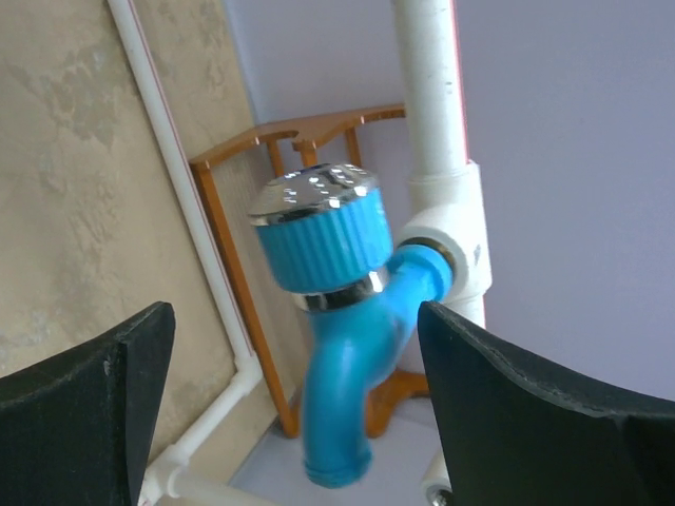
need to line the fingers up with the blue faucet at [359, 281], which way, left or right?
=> Right
